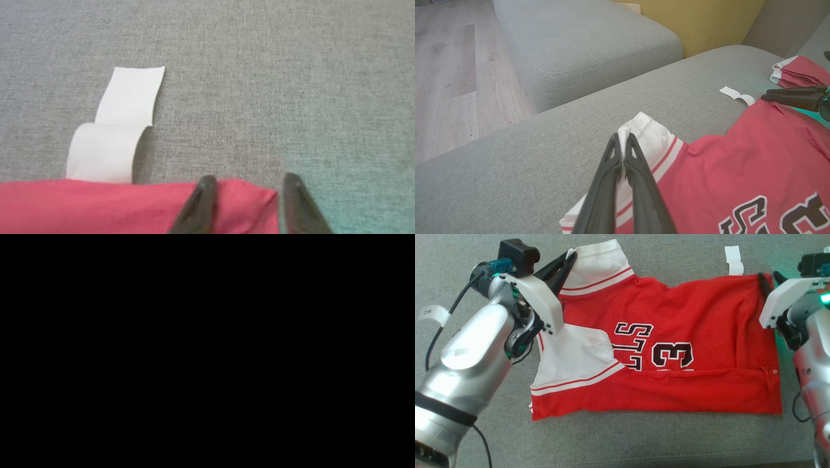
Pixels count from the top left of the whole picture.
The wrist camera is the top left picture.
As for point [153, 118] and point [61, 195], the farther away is point [153, 118].
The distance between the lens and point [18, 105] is 14.2 centimetres.
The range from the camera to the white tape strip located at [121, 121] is 12.7 centimetres.
